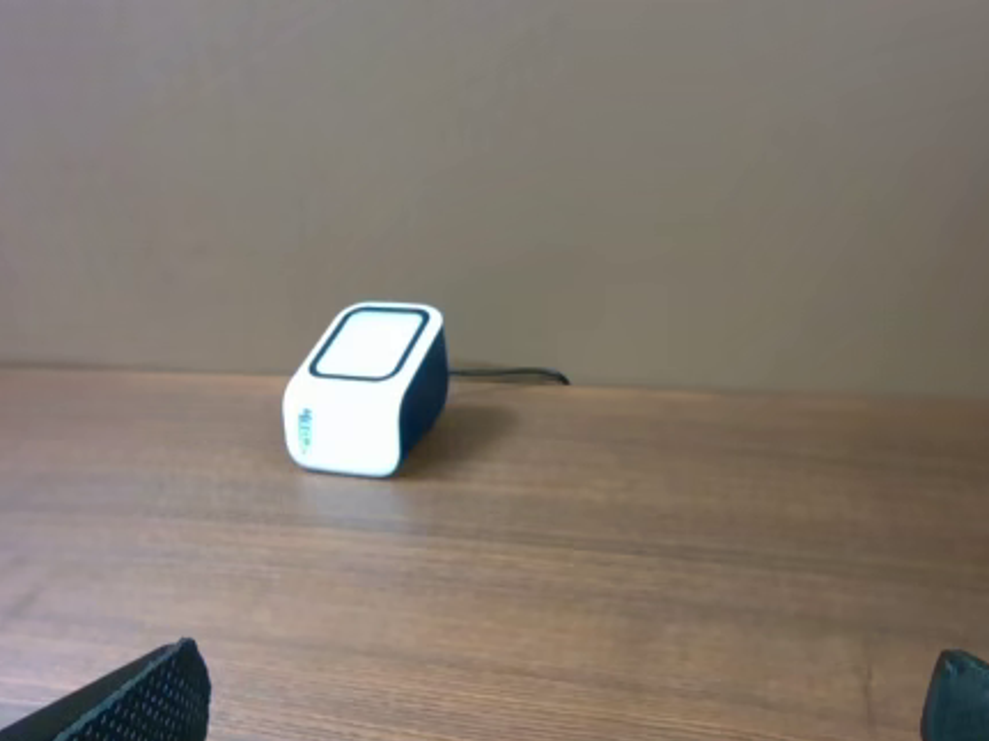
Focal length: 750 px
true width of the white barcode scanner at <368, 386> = 11.2 cm.
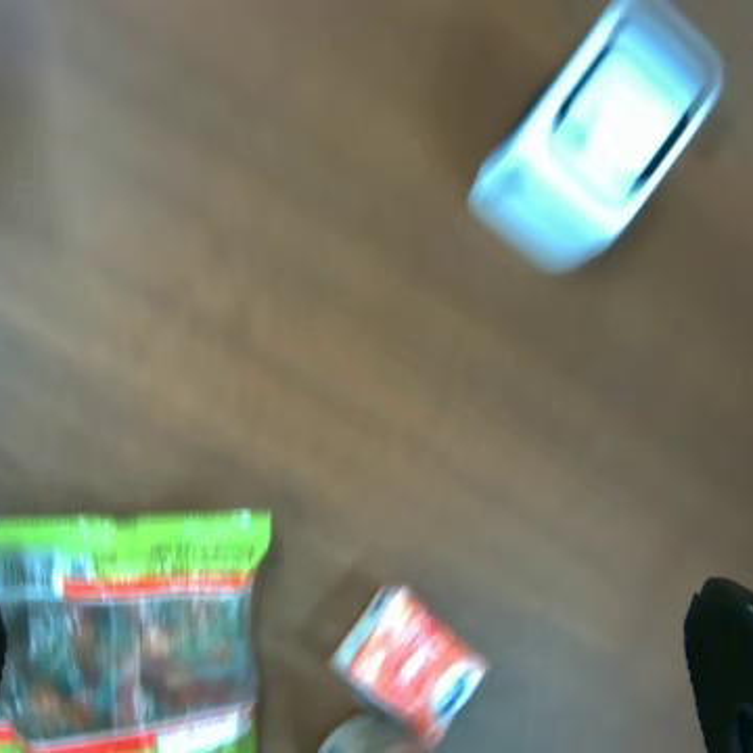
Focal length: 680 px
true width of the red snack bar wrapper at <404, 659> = 5.4 cm.
